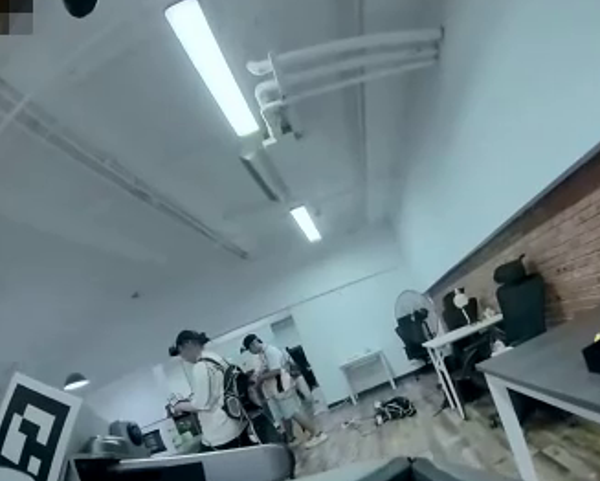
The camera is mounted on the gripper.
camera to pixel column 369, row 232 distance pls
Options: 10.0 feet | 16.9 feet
16.9 feet
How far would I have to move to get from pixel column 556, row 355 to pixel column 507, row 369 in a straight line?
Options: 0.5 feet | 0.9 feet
0.5 feet
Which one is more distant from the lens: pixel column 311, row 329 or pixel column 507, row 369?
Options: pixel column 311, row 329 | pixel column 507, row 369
pixel column 311, row 329
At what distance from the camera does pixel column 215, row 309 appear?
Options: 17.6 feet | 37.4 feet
17.6 feet
